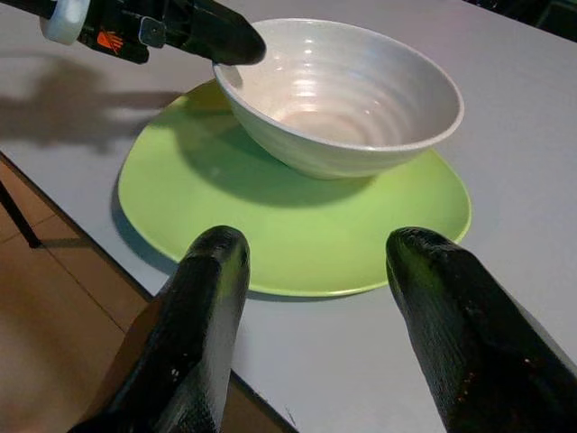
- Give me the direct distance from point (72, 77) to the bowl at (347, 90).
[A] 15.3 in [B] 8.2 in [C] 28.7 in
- [B]
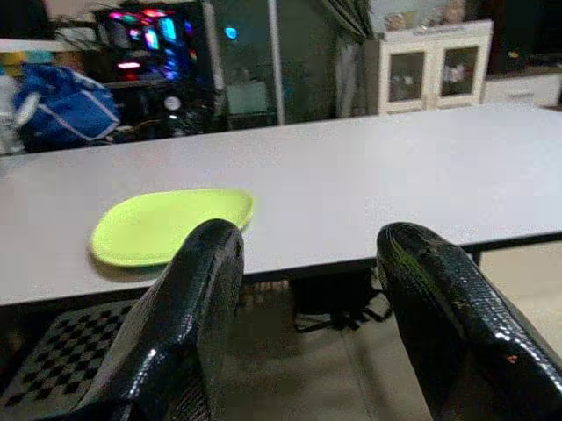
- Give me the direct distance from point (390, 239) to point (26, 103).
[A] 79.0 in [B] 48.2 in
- [B]
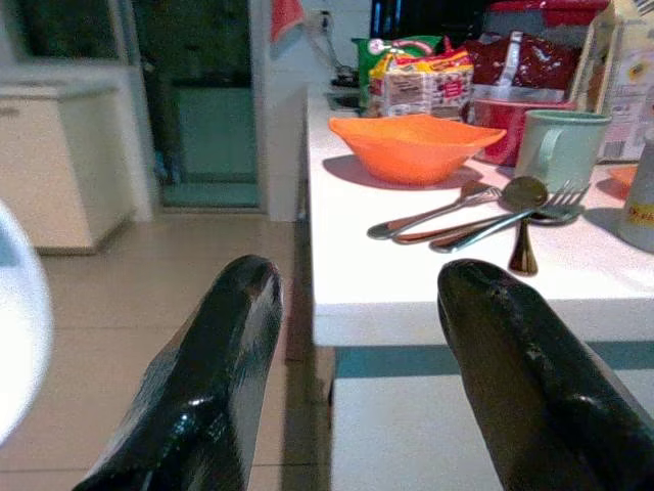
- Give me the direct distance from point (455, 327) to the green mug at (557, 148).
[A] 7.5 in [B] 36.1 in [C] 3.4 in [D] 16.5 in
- [D]
